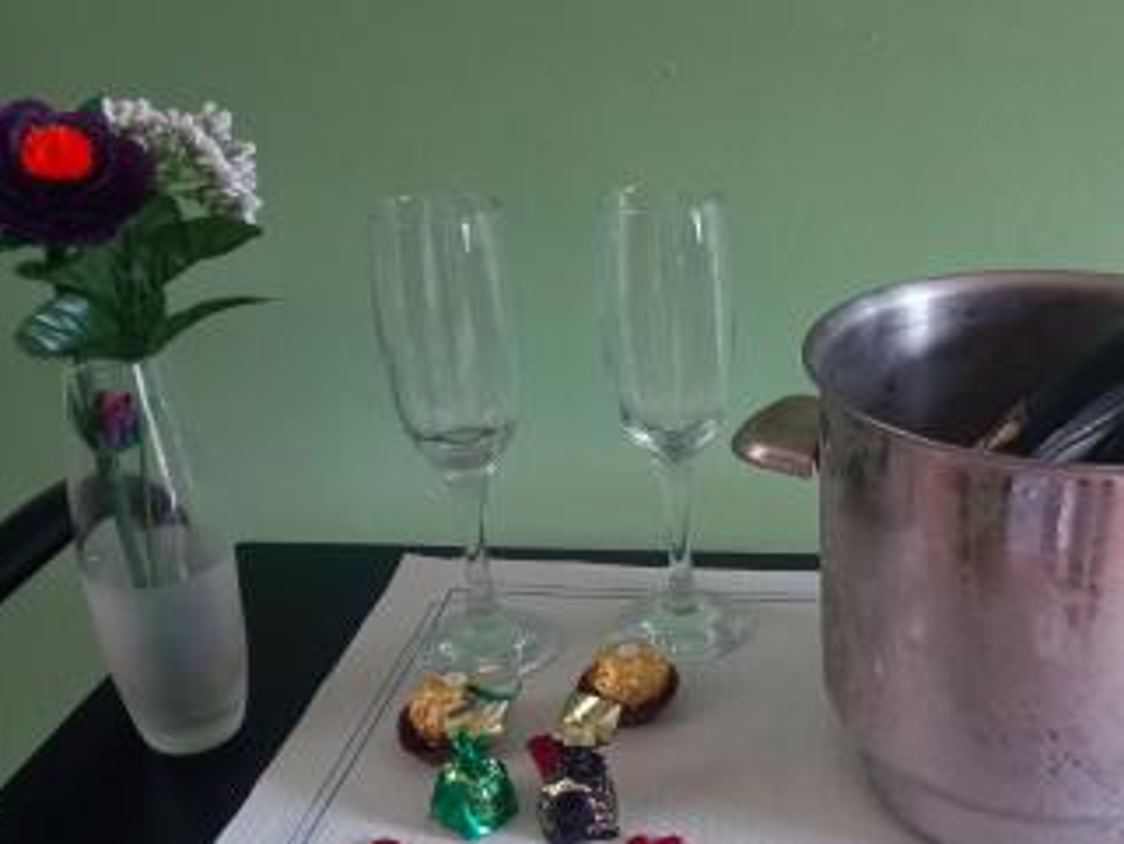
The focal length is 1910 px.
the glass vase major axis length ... 0.159 metres
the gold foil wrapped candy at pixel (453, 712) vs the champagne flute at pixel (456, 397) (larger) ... the champagne flute
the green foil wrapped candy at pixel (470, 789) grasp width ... 0.031 metres
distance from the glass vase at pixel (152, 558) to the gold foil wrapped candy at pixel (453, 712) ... 0.133 metres
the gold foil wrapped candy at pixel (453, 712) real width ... 0.032 metres
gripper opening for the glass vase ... 0.060 metres
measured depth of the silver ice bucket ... 0.617 metres
